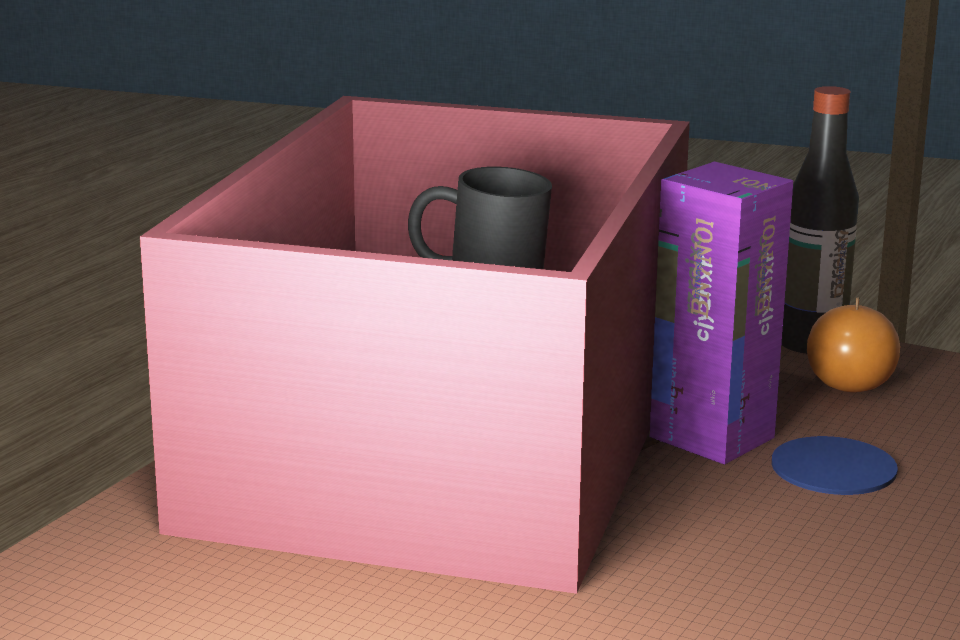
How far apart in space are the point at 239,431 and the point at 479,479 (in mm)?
169

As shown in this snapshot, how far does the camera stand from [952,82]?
479.0cm

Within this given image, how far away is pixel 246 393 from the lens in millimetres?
1187

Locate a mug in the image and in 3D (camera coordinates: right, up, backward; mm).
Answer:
(491,217), at (8, 74, -1287)

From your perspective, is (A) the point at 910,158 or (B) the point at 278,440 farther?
(A) the point at 910,158

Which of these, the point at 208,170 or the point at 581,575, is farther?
the point at 208,170

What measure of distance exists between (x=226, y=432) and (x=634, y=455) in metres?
0.327

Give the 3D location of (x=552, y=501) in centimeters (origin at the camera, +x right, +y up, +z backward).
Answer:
(4.7, -11.8, -115.3)

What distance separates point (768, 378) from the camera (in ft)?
4.498

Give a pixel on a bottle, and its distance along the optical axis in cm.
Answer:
(821, 223), 152.4 cm

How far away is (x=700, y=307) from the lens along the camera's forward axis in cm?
133.1

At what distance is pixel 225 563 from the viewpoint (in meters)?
1.208

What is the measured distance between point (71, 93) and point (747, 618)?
183.46 inches

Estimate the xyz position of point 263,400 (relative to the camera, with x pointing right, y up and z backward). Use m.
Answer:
(-0.145, -0.054, -1.185)

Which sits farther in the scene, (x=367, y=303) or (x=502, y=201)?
(x=502, y=201)

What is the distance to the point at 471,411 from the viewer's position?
1.146 m

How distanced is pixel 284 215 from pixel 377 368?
271 mm

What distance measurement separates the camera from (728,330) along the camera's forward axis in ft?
4.326

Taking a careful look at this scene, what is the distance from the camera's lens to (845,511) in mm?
1286
